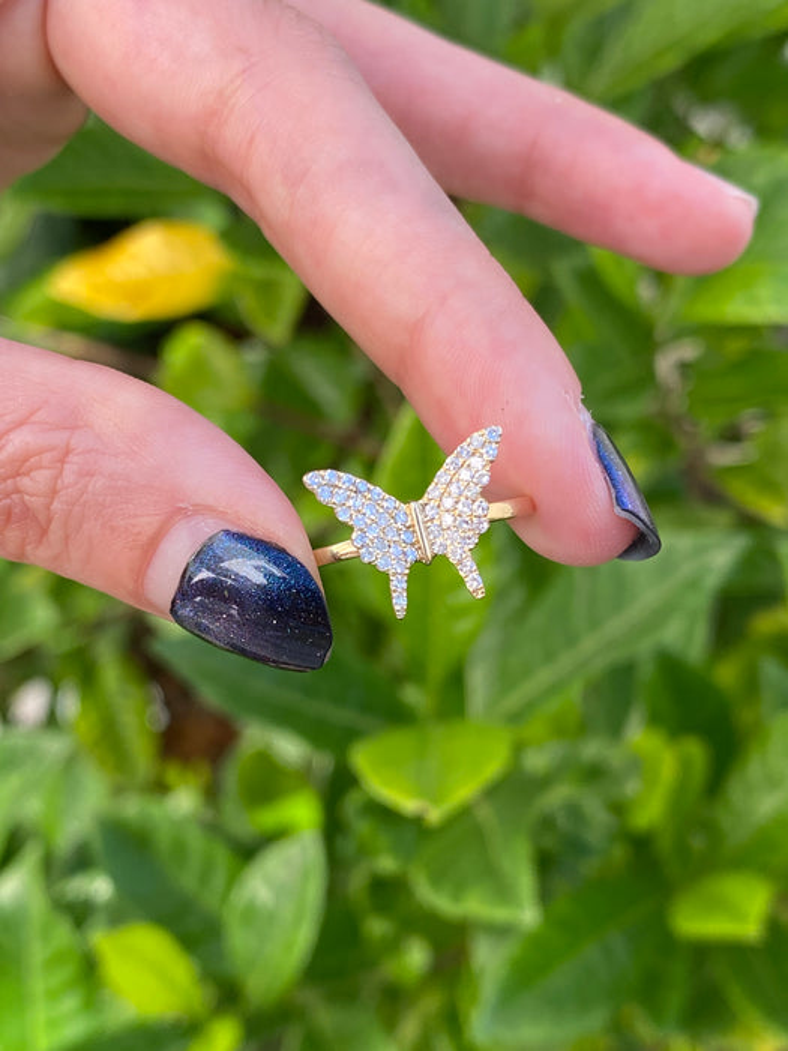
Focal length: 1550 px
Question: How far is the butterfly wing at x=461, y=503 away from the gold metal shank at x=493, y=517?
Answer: ~0.5 cm

